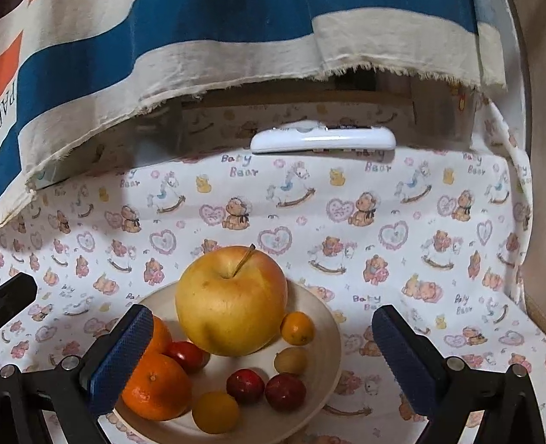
estimated depth of the spot at (376, 253): 11 in
the spot at (328, 371) distance to camera: 6 in
nearer to lens (the spot at (94, 58) / the spot at (68, 161)): the spot at (94, 58)
viewer distance to the spot at (353, 237): 11 in
depth to the spot at (140, 135): 10 in
